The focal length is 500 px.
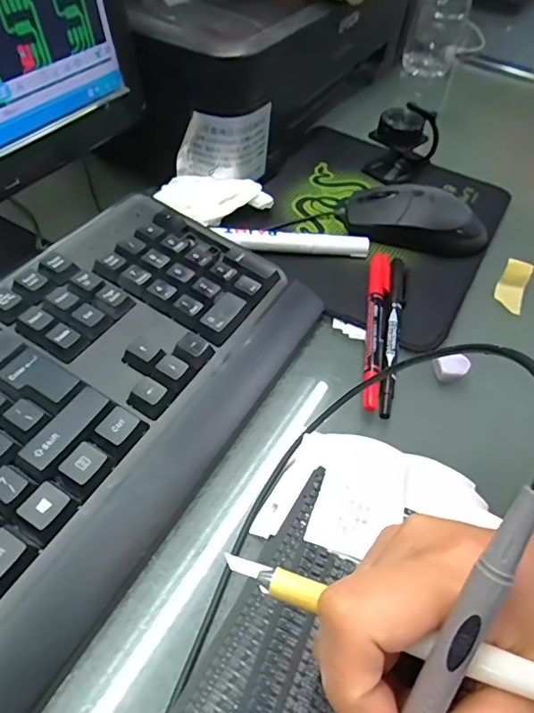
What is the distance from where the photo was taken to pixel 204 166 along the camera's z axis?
1.299ft

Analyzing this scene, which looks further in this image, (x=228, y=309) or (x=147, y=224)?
(x=147, y=224)

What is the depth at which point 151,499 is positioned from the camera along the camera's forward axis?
0.796 feet

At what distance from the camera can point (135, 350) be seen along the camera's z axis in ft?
0.91

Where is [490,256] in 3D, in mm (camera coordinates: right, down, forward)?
(180, -80, 403)

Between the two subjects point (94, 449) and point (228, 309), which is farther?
point (228, 309)

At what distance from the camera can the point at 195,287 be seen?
1.016 ft

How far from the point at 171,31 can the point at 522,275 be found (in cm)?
31.2

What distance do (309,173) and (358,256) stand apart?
12.5 cm

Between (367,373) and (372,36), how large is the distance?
442 mm

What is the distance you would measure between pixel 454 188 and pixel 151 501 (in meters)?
0.40

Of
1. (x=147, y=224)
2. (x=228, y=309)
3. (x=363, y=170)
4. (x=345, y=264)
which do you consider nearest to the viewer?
(x=228, y=309)

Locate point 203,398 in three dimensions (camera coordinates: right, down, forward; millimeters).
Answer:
(-35, 23, 276)

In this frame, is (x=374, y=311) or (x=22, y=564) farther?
(x=374, y=311)

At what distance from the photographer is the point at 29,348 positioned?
0.26 m

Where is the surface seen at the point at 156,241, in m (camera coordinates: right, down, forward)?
(-0.072, -0.075, 0.328)

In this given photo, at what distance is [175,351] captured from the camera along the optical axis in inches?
11.04

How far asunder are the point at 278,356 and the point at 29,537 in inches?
6.58

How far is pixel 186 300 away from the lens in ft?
0.99

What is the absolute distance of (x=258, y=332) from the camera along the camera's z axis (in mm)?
312

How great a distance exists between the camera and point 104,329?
0.28 metres

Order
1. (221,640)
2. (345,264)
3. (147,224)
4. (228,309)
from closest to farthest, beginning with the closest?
(221,640), (228,309), (147,224), (345,264)

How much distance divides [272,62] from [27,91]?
173 millimetres
